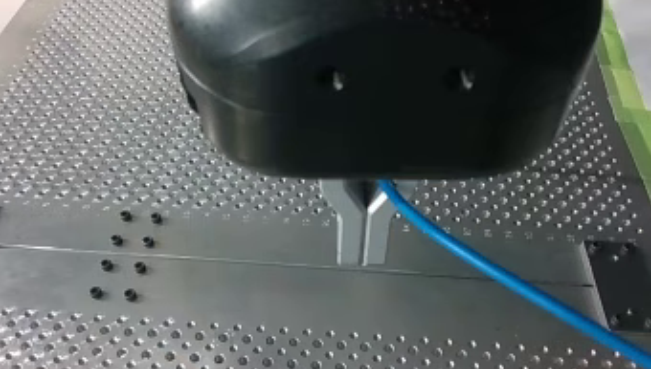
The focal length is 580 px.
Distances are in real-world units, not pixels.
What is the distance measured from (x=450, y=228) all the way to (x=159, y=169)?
310 mm

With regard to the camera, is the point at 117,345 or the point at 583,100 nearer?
the point at 117,345

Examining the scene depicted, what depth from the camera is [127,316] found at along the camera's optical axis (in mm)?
496

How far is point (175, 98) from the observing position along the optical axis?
2.316 feet

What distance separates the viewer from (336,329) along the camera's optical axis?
492 mm

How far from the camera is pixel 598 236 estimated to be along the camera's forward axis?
1.882 ft

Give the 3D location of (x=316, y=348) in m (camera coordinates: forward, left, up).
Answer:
(0.478, 0.007, -0.137)

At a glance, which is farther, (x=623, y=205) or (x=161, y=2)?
(x=161, y=2)

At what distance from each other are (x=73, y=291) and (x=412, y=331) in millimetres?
300

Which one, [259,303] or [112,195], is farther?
[112,195]

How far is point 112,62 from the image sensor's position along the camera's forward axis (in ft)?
2.466

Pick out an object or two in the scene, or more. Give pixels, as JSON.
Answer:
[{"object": "blue cable", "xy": [519, 287]}]

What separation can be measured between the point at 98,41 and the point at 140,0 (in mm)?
110

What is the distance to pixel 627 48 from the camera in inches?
31.87

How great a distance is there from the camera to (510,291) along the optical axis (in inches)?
20.66

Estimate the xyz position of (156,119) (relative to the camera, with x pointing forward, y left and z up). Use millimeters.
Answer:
(677, 196, 75)

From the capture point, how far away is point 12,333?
48.0 cm

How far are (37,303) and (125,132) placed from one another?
22.7cm
